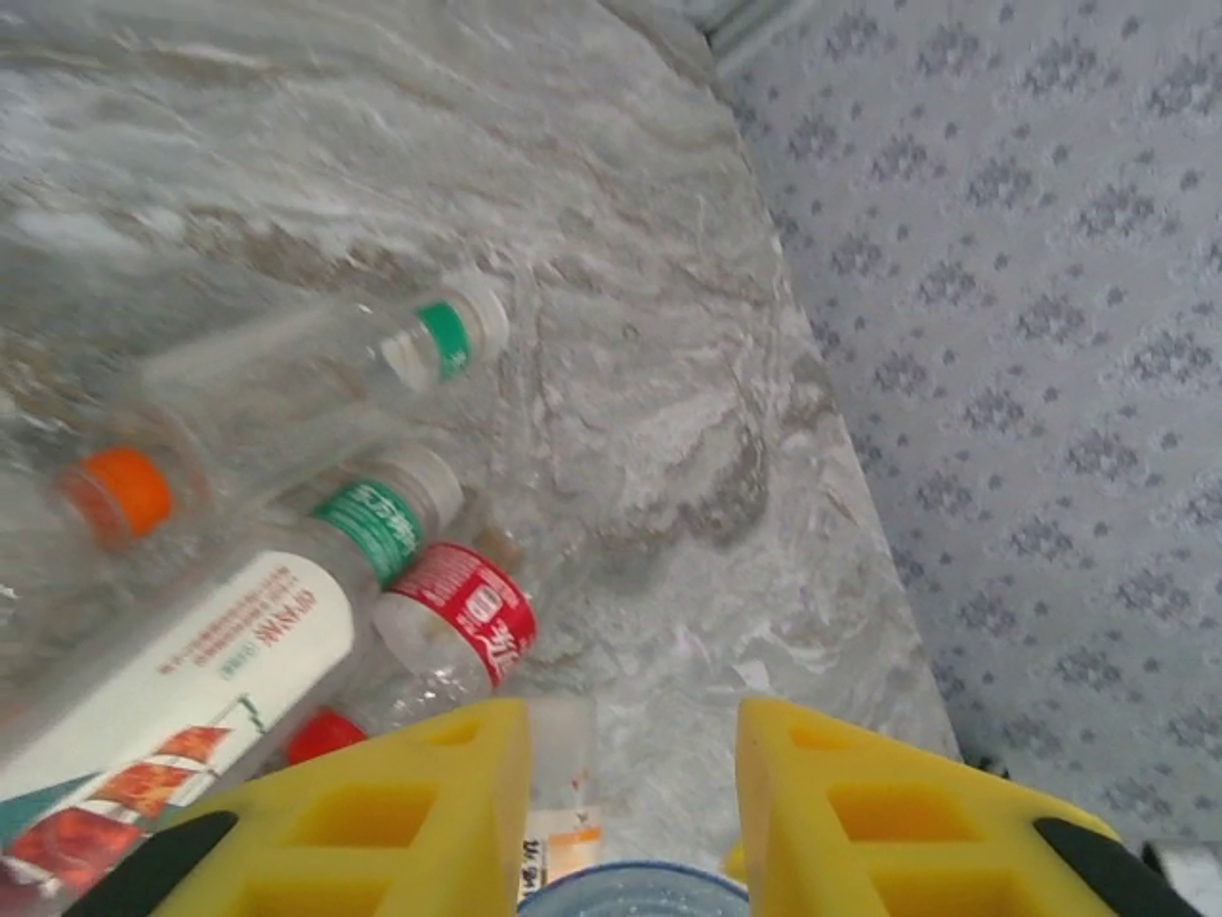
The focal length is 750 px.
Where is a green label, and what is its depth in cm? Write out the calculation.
Position in the image: (367, 511)
Edge pixels: (340, 490), (409, 559)
Apparent size = √((409 - 340)² + (559 - 490)²) = 98 px
Physical size ≈ 3.7 cm
Distance = focal length · physical size / apparent size = 750 · 3.7 / 98 = 28.3 cm
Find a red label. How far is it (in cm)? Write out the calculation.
Position in the image: (451, 581)
Edge pixels: (420, 557), (523, 652)
Apparent size = √((523 - 420)² + (652 - 557)²) = 140 px
Physical size ≈ 5.6 cm
Distance = focal length · physical size / apparent size = 750 · 5.6 / 140 = 30.0 cm
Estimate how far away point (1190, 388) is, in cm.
53.9
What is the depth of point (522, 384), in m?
0.413
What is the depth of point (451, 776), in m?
0.070
